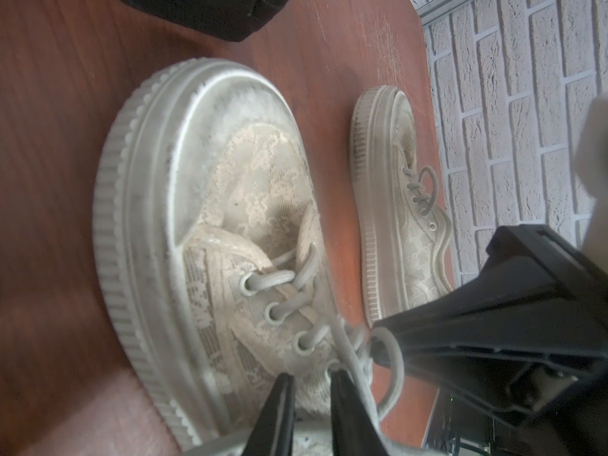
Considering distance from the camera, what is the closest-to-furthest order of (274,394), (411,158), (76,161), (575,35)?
(274,394), (76,161), (411,158), (575,35)

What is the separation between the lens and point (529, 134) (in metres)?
0.537

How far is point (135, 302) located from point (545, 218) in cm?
74.5

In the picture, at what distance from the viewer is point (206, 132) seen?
0.092 m

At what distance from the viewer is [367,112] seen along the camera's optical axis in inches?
9.93

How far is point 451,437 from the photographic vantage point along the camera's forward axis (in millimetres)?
415

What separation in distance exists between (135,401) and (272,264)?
0.255 ft

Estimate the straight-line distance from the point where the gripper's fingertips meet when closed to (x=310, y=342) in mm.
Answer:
12

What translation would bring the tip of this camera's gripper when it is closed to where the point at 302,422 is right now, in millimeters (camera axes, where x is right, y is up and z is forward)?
(-5, -14, -1)

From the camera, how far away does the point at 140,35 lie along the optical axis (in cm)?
12.5

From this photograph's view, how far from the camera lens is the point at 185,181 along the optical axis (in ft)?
0.288

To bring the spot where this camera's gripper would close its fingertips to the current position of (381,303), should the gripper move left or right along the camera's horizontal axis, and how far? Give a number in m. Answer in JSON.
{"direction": "right", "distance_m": 0.072}

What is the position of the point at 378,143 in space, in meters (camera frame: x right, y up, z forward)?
(0.072, 0.076, 0.243)

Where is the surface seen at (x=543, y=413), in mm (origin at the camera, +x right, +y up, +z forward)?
(103, -75, 102)

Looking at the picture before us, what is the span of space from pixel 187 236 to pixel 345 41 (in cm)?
29.0

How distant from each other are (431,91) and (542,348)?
69.7cm

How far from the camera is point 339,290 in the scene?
0.226m

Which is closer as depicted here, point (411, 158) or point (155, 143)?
point (155, 143)

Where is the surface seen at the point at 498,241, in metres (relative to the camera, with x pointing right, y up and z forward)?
(0.105, -0.007, 0.132)

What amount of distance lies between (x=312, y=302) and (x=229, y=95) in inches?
3.30

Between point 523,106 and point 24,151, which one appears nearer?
point 24,151

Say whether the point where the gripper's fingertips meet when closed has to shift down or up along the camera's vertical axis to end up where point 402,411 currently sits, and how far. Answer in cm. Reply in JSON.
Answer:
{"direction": "down", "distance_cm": 16.6}

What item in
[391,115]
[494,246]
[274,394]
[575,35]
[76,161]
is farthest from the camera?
[575,35]

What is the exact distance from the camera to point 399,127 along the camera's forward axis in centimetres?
25.2

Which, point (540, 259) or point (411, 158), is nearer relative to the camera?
point (540, 259)

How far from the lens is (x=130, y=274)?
0.089 metres

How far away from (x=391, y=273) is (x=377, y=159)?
10.3 cm
